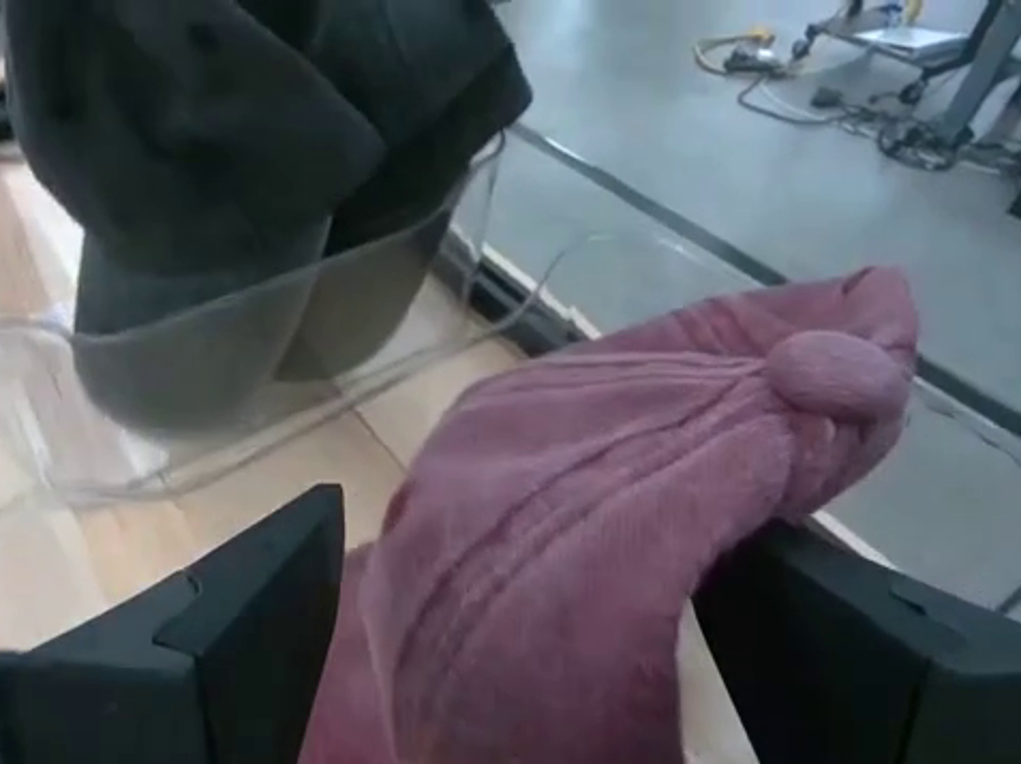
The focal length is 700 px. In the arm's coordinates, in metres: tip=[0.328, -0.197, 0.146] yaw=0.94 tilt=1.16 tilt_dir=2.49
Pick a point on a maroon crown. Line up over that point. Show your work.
Maroon crown: at (617, 533)
Spot straight below the gripper: below the image
Gap right in the image ≈ 0.010 m
Gap up in the image ≈ -0.017 m (measured in the arm's xy plane; from this camera angle, the point appears above the landing spot)
Image right, in the arm's axes = (cos(yaw), sin(yaw)) = (cos(0.94), sin(0.94)) = (0.590, 0.808)
Image up, in the arm's axes = (-sin(yaw), cos(yaw)) = (-0.808, 0.590)
Move = gap right · image right + gap up · image up = 0.010 · (0.590, 0.808) + (-0.017) · (-0.808, 0.590) = (0.020, -0.002) m
Goal = tip + move = (0.328, -0.197) + (0.020, -0.002) = (0.348, -0.199) m
Length of the move = √(0.020² + (-0.002)²) = 0.02010 m
Lined up before the move (within 0.02 m)? 0.02010 ≥ 0.02, so no
